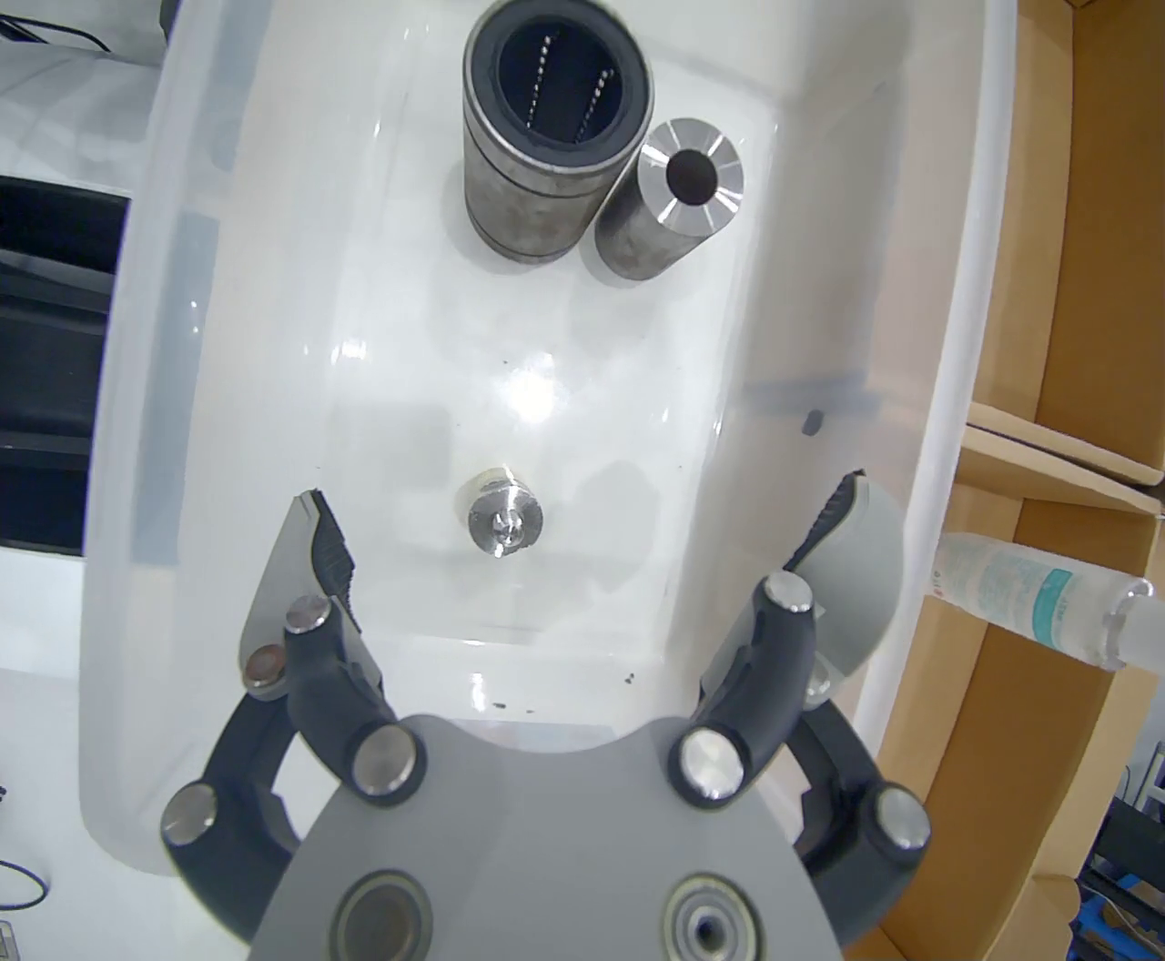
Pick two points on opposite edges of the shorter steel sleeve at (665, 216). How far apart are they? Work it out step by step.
Physical size ≈ 5.9 cm
Edges: (627, 278), (718, 131)
Size in pixels = √((718 - 627)² + (278 - 131)²) = 173 px
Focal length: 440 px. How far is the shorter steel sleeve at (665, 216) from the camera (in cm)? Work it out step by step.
Depth = focal length · physical size / size in pixels = 440 · 5.9 / 173 = 15.0 cm
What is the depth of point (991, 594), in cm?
18.6
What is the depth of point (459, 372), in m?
0.182
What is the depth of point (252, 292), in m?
0.162
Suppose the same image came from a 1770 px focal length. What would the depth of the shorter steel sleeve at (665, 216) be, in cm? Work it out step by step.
Depth = focal length · physical size / size in pixels = 1770 · 5.9 / 173 = 60.4 cm
